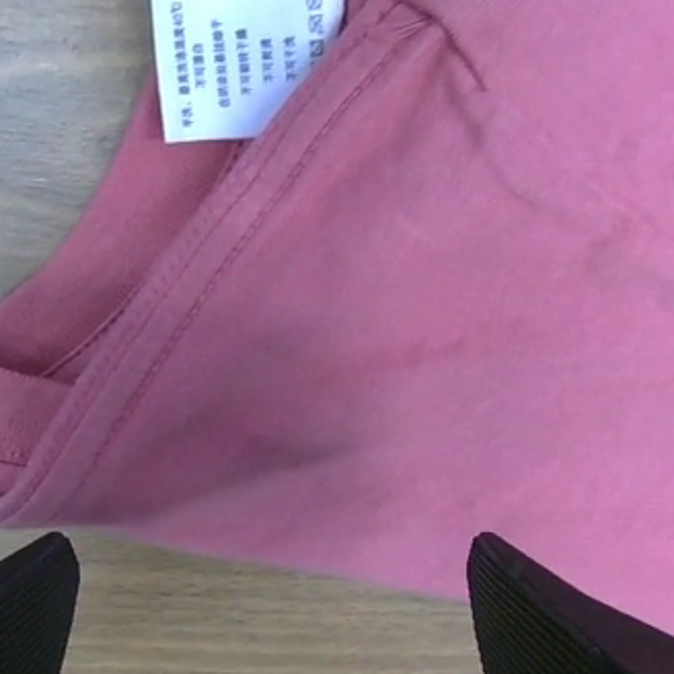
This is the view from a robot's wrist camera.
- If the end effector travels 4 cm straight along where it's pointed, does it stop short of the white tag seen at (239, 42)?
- Yes.
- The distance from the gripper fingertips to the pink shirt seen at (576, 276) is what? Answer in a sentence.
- I'd put it at 9.0 cm.
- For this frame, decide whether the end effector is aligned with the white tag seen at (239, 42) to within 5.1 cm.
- No.
